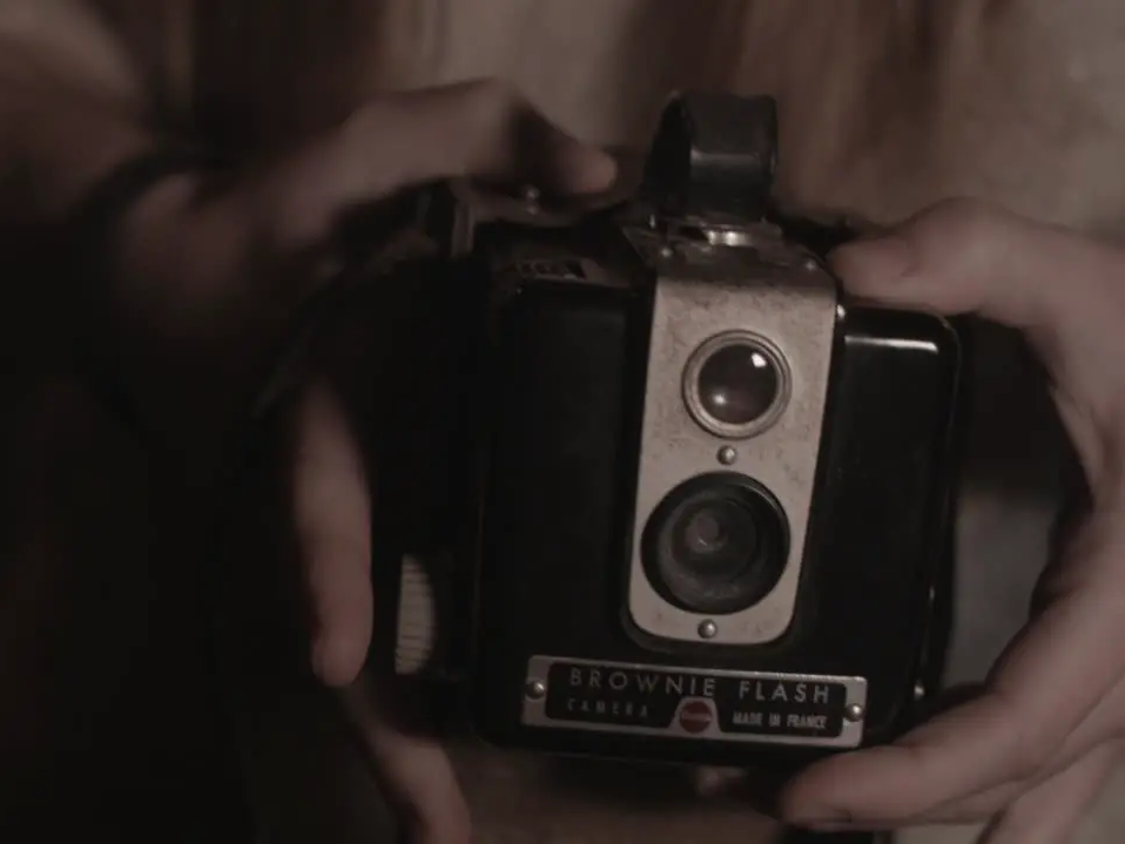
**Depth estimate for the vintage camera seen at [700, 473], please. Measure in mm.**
383

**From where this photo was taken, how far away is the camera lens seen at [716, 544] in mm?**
391

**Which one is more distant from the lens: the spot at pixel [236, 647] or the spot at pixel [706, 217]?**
spot at pixel [236, 647]

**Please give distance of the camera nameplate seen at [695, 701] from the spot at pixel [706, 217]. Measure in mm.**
87

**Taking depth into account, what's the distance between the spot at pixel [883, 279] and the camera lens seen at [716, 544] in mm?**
55

